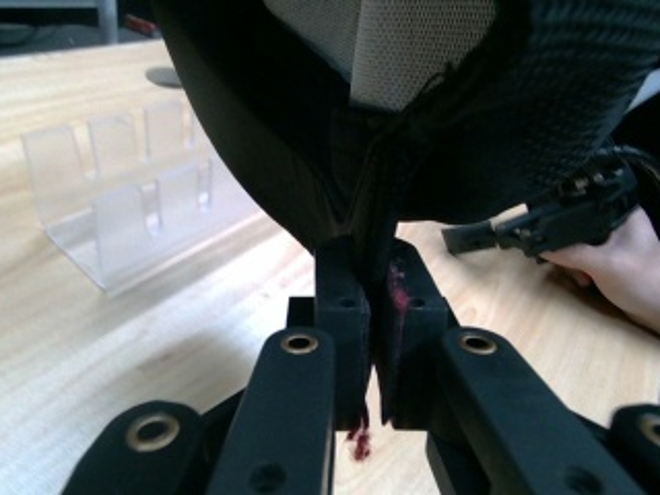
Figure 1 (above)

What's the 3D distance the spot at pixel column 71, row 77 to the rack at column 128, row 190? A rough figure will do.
27 cm.

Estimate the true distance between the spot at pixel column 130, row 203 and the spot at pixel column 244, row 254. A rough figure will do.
9 cm.

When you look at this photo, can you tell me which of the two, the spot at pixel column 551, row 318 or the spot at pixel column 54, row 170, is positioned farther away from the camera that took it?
The spot at pixel column 551, row 318.

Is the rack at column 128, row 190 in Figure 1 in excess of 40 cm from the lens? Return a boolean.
False

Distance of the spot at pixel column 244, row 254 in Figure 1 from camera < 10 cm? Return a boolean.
False

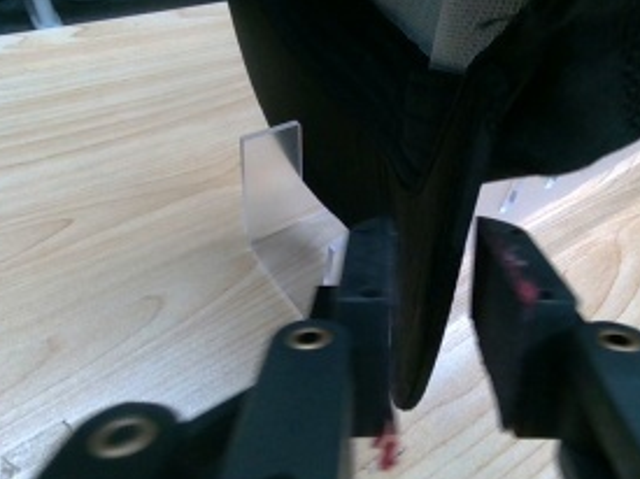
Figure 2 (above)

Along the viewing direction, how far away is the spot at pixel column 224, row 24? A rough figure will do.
39 cm.

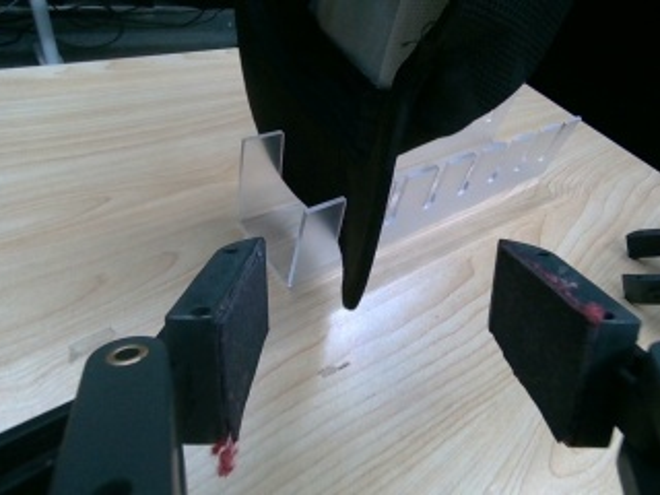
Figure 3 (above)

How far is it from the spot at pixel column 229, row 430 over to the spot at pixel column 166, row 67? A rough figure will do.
42 cm.

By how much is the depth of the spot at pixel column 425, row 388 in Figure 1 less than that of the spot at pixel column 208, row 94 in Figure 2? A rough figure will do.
25 cm.

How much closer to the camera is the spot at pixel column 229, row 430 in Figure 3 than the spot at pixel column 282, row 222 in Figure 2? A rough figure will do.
19 cm.

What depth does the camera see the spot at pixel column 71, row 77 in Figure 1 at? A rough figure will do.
42 cm.

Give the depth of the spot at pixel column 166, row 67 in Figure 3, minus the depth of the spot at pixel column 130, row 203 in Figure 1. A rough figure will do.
18 cm.

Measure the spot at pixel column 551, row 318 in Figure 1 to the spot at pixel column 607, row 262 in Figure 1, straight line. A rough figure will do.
6 cm.

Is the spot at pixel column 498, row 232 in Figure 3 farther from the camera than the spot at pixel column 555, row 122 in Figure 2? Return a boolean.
True

